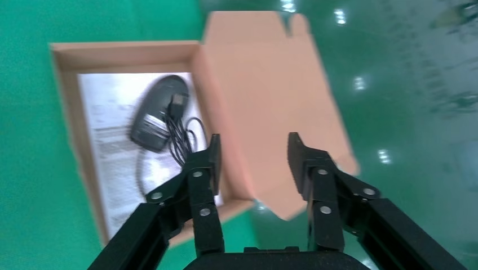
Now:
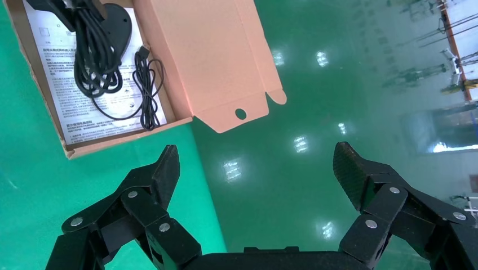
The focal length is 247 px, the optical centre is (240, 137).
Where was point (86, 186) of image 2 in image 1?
out of view
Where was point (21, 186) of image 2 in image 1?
out of view
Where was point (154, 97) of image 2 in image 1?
hidden
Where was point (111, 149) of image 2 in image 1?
hidden
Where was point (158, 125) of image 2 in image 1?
hidden
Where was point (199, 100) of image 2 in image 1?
[257, 176]
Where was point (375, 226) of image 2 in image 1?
on the gripper
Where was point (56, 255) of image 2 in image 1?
on the gripper
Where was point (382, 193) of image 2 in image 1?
on the gripper
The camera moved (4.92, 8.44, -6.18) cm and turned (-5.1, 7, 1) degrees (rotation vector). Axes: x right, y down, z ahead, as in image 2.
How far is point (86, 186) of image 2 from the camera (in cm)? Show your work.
In image 1: out of view, so can't triangulate
Depth ≈ 33.3 cm
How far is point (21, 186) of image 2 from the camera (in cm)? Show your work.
In image 1: out of view, so can't triangulate
Depth ≈ 28.9 cm
